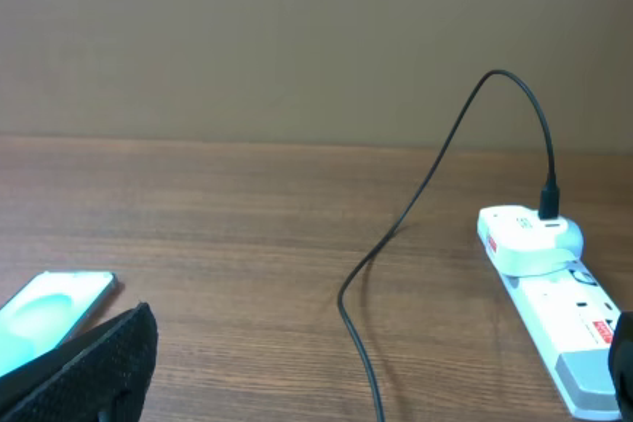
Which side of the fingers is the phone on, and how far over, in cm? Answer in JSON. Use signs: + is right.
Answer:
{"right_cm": -24.9}
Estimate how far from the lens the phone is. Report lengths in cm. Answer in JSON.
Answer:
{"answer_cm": 35.4}
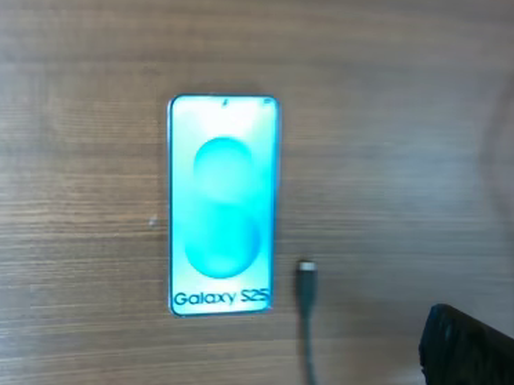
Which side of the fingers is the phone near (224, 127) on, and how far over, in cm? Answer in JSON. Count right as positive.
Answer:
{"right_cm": 1.1}
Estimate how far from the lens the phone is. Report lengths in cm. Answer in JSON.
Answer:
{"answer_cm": 28.3}
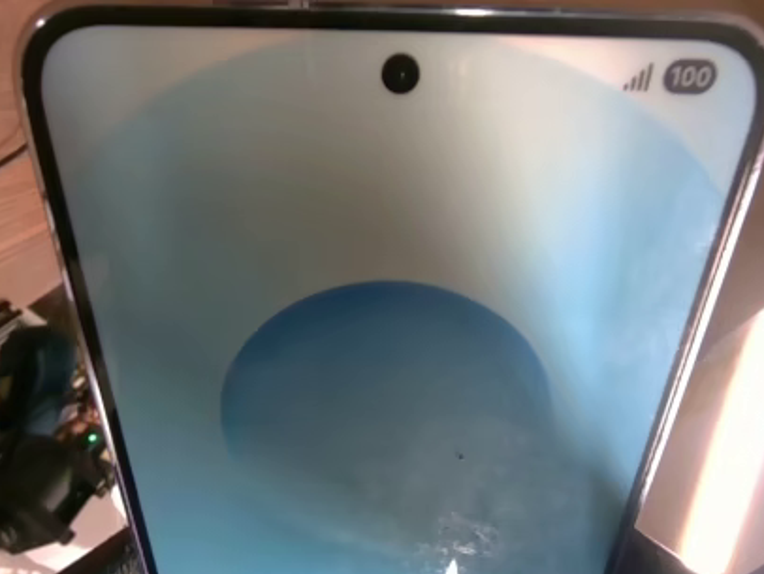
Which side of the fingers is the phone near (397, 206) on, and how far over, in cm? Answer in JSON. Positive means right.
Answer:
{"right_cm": 0.3}
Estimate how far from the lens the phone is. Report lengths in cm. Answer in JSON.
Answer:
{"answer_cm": 6.3}
